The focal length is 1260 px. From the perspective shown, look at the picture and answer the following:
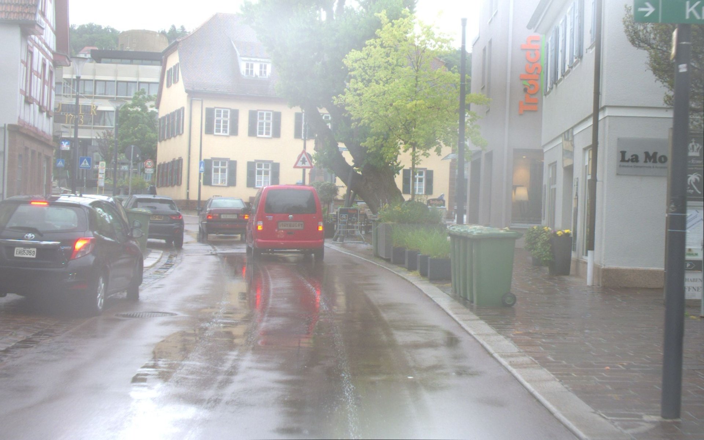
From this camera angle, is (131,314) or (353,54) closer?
(131,314)

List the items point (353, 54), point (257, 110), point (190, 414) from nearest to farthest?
point (190, 414), point (353, 54), point (257, 110)

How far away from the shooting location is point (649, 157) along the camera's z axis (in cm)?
2124

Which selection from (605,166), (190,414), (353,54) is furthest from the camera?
(353,54)

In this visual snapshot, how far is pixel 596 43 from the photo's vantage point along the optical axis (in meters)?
24.6

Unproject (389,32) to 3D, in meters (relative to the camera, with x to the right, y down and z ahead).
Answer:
(0.98, -4.48, 30.92)

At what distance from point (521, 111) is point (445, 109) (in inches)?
311

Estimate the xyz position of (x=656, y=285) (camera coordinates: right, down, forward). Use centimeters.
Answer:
(519, 117, 2126)

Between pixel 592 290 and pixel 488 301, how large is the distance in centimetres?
381

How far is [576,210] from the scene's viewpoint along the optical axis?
28.3 metres

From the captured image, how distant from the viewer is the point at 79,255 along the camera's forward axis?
15215 millimetres

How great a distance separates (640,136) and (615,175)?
2.59ft

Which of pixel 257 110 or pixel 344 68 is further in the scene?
pixel 257 110

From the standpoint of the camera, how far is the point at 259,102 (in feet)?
250

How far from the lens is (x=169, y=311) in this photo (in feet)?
53.5

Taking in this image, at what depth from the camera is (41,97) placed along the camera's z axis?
117ft

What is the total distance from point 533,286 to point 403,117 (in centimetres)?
1014

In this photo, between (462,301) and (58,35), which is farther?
(58,35)

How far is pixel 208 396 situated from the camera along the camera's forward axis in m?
9.64

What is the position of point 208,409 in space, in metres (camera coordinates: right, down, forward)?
(-1.02, 1.39, 9.06)

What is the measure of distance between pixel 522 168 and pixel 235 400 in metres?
29.5

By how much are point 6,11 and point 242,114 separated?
42.8m

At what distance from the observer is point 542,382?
10410 millimetres
